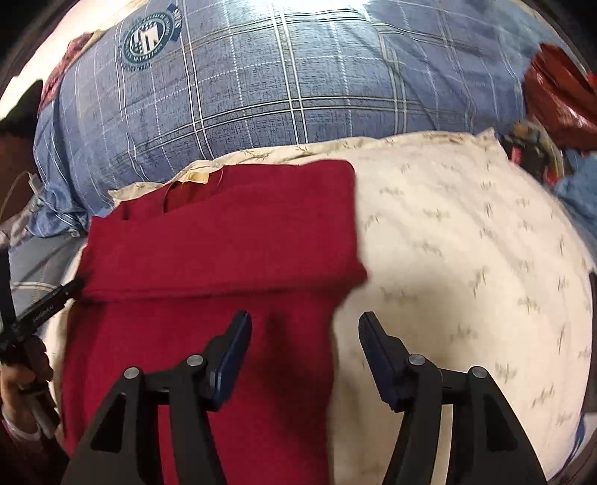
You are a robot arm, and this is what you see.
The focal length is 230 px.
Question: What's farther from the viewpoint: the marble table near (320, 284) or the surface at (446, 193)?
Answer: no marble table visible

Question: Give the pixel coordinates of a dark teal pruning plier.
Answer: no dark teal pruning plier visible

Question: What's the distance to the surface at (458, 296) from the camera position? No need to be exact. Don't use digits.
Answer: five inches

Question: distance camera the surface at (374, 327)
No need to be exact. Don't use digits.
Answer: four inches

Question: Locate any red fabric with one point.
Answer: (209, 261)

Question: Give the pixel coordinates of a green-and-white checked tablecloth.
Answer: not in the image

